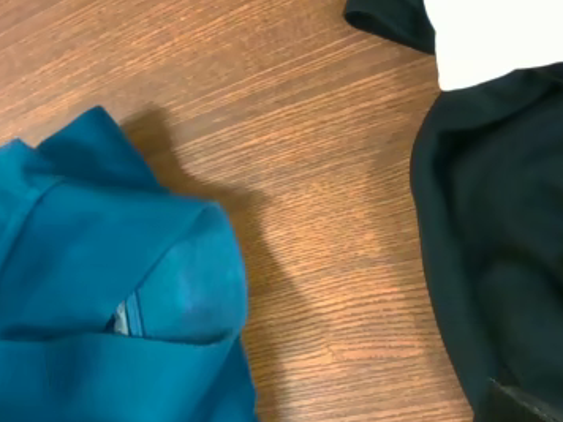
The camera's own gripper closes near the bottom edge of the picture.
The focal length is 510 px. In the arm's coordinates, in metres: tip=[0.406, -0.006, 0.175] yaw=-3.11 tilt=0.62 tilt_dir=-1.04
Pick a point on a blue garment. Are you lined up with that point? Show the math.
Blue garment: at (60, 283)
Where the gripper would land if lowered straight down: (356, 320)
Offset right in the image ~ -0.163 m
Offset up in the image ~ 0.018 m
Image right, in the arm's axes = (cos(yaw), sin(yaw)) = (cos(-3.11), sin(-3.11)) = (-1.000, -0.032)
Image up, in the arm's axes = (-sin(yaw), cos(yaw)) = (0.032, -1.000)
Move = offset right * image right + offset up * image up = -0.163 * (-1.000, -0.032) + 0.018 * (0.032, -1.000) = (0.164, -0.013) m
Target = tip + move = (0.406, -0.006) + (0.164, -0.013) = (0.570, -0.019) m
Length of the move = sqrt(0.164**2 + (-0.013)**2) = 0.165 m
Lined up (within 0.02 m)? 0.165 >= 0.02, so no
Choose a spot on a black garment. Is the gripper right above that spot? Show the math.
Black garment: at (555, 274)
Where the gripper would land if lowered straight down: (356, 320)
Offset right in the image ~ 0.090 m
Offset up in the image ~ 0.024 m
Image right, in the arm's axes = (cos(yaw), sin(yaw)) = (cos(-3.11), sin(-3.11)) = (-1.000, -0.032)
Image up, in the arm's axes = (-sin(yaw), cos(yaw)) = (0.032, -1.000)
Move = offset right * image right + offset up * image up = 0.090 * (-1.000, -0.032) + 0.024 * (0.032, -1.000) = (-0.089, -0.027) m
Target = tip + move = (0.406, -0.006) + (-0.089, -0.027) = (0.317, -0.033) m
Length of the move = sqrt((-0.089)**2 + (-0.027)**2) = 0.093 m
Lined up (within 0.02 m)? 0.093 >= 0.02, so no
